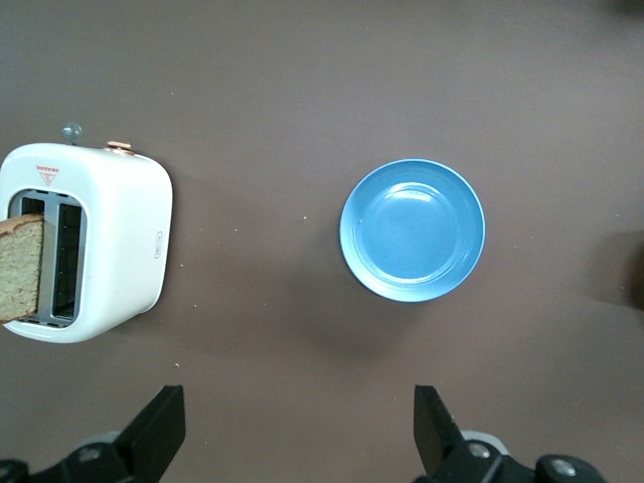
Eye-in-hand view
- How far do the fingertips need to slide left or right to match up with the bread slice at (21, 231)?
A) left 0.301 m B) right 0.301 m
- A
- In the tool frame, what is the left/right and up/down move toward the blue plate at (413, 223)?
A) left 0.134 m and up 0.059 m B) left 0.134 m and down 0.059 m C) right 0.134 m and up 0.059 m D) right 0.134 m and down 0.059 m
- C
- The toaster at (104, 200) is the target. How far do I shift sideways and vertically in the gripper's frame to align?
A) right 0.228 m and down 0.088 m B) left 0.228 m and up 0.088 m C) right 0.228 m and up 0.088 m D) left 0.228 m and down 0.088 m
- B
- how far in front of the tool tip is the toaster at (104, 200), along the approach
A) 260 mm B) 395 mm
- A
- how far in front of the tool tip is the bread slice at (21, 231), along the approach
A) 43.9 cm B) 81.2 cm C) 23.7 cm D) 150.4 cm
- C
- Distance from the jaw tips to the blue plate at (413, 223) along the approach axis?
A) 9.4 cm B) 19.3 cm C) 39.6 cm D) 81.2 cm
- C
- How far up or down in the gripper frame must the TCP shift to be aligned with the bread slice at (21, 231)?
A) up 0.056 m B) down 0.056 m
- A
